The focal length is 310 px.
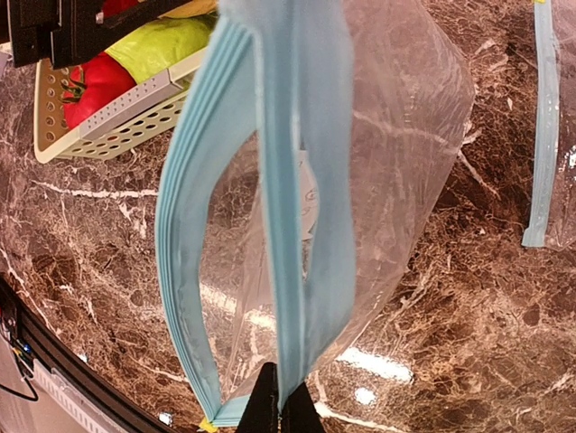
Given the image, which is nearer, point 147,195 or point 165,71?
point 165,71

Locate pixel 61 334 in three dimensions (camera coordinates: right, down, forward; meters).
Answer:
(-0.284, 0.149, 0.297)

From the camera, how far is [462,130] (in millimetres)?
185

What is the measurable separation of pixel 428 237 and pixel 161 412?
0.30 metres

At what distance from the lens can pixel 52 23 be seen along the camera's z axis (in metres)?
0.09

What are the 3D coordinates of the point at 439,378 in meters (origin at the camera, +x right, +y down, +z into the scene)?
(0.113, 0.119, 0.189)

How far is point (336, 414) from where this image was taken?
210mm

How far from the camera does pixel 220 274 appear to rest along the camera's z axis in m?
0.23

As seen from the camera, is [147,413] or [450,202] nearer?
[450,202]

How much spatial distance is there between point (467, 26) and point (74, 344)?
50.8 cm

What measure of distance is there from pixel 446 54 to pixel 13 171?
1.773 feet

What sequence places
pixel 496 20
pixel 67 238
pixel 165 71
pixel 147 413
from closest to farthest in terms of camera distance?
pixel 165 71, pixel 496 20, pixel 147 413, pixel 67 238

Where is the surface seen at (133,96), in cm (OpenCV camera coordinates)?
(-8.9, -6.9, 15.4)

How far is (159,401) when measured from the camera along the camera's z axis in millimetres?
256

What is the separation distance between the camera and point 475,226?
184 mm

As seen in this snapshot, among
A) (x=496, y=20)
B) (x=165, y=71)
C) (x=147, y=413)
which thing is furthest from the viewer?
(x=147, y=413)

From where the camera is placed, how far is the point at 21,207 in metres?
0.32

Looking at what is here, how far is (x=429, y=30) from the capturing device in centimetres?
18.8

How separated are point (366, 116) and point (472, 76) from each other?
0.287 ft

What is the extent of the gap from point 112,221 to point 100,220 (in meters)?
0.02

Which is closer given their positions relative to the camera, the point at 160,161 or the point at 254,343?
the point at 254,343

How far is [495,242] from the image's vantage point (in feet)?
0.59

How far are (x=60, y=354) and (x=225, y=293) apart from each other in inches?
11.24
